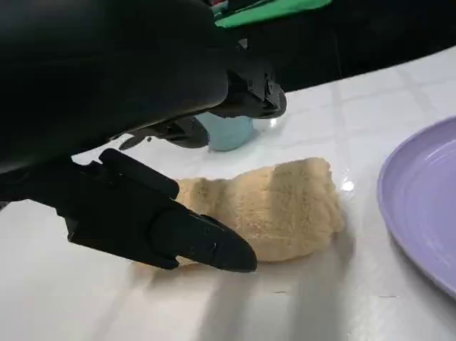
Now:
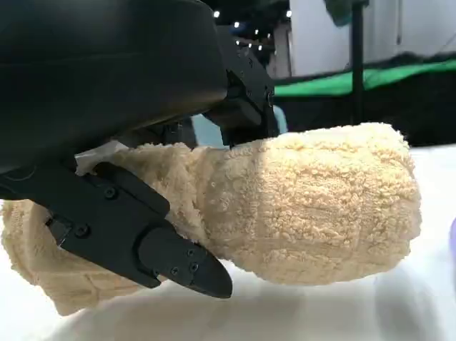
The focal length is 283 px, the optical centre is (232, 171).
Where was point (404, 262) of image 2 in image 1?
[360, 195]
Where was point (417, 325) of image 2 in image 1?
[358, 240]
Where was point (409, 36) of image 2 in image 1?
out of view
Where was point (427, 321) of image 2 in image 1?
[365, 237]
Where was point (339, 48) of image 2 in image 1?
out of view
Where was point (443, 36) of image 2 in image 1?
out of view
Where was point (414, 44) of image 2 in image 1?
out of view
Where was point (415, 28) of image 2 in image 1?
out of view
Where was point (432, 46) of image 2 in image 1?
out of view
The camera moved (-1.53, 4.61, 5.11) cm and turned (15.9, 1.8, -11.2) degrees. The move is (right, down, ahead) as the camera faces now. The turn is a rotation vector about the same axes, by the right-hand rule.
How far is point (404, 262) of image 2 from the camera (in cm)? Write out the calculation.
In image 1: (360, 195)
Lens distortion: small
Without the rotation = (360, 195) rotated by (-15.9, -1.8, 11.2) degrees = (343, 303)
Parallax in x = 343 - 404 = -61 px
Pixels from centre = 343 - 232 = 111 px
Depth = (focal length × move right - pixels from centre × move ahead) / parallax = (283 × (-1.53) - 111 × 5.11) / (-61) = (-432.99 - 567.21) / (-61) = -1000.2 / (-61) = 16.4 cm
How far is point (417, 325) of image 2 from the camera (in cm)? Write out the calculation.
In image 1: (358, 240)
Lens distortion: small
Without the rotation = (358, 240) rotated by (-15.9, -1.8, 11.2) degrees = (337, 356)
Parallax in x = 337 - 417 = -80 px
Pixels from centre = 337 - 232 = 105 px
Depth = (focal length × move right - pixels from centre × move ahead) / parallax = (283 × (-1.53) - 105 × 5.11) / (-80) = (-432.99 - 536.55) / (-80) = -969.54 / (-80) = 12.1 cm
